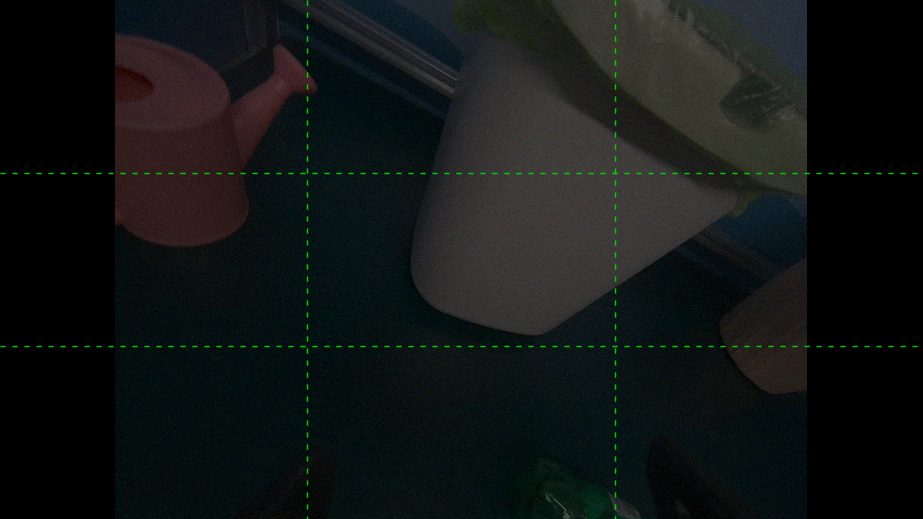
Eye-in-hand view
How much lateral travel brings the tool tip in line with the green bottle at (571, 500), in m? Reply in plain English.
Best guess: 0.073 m to the right.

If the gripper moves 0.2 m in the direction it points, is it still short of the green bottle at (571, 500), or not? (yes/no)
No

